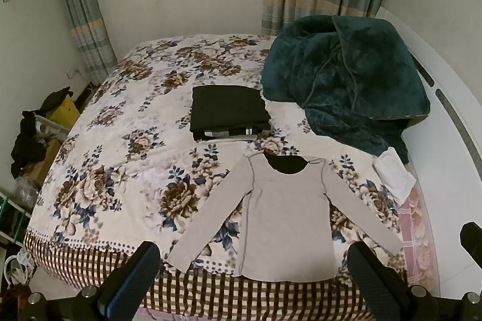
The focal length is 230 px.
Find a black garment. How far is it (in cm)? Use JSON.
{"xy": [233, 109], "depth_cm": 83.9}
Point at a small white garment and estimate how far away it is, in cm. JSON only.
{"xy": [394, 176], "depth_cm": 81.1}
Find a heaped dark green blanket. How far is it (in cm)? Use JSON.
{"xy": [348, 70], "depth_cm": 96.0}
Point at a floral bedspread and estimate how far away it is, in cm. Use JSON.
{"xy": [130, 176], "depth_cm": 82.0}
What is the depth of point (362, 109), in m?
0.918
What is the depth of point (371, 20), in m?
0.894
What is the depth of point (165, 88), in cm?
110.8
